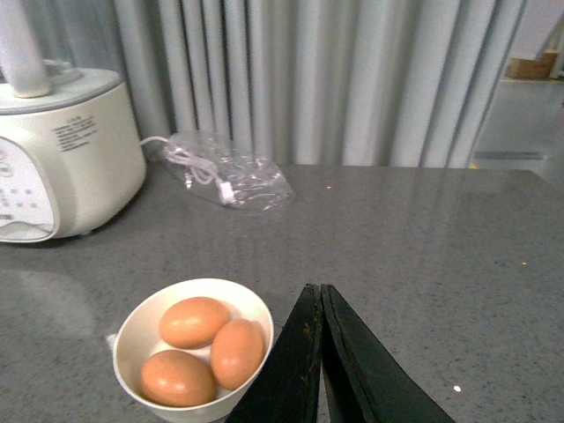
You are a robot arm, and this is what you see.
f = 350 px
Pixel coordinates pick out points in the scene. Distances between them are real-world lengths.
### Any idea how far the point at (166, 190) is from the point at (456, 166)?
That's roughly 53.2cm.

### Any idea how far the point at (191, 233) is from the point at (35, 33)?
That's roughly 27.3cm.

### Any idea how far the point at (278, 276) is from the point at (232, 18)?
That's roughly 39.2cm.

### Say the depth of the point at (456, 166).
About 66.4cm from the camera.

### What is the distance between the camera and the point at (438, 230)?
Roughly 47.9cm from the viewpoint.

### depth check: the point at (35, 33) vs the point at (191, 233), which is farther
The point at (191, 233) is the more distant one.

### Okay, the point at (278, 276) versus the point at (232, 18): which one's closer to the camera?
Going with the point at (278, 276).

